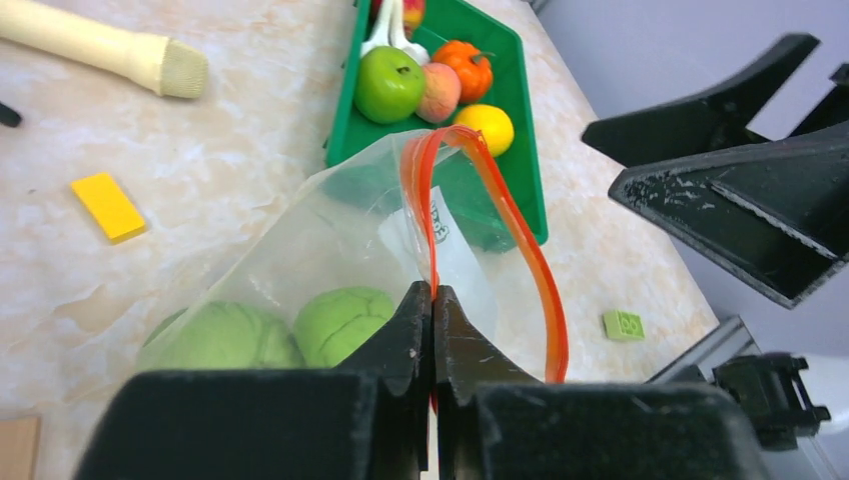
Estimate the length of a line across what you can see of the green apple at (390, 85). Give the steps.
Physical span ≈ 7.8 cm
Opposite edges: (382, 123), (398, 49)
Span in pixels = √((398 − 382)² + (123 − 49)²) = 76 px
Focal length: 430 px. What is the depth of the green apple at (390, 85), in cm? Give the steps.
Distance = focal length × physical span ÷ span in pixels = 430 × 7.8 ÷ 76 = 44.1 cm
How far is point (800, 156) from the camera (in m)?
0.154
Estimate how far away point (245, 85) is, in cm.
42.8
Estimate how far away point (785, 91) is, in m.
0.625
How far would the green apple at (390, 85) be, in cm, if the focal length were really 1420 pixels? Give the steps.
Distance = focal length × physical span ÷ span in pixels = 1420 × 7.8 ÷ 76 = 145.7 cm
